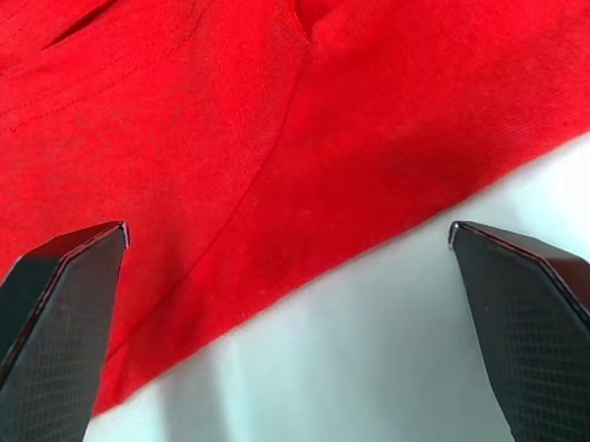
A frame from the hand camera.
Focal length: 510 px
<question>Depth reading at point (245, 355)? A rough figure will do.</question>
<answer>About 12 centimetres</answer>
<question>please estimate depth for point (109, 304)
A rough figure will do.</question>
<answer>About 10 centimetres</answer>
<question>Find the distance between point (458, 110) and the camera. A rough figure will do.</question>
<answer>About 10 centimetres</answer>
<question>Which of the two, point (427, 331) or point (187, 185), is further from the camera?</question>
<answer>Point (187, 185)</answer>
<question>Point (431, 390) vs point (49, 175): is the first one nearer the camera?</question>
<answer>Yes</answer>
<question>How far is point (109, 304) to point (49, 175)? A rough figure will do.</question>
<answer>About 6 centimetres</answer>
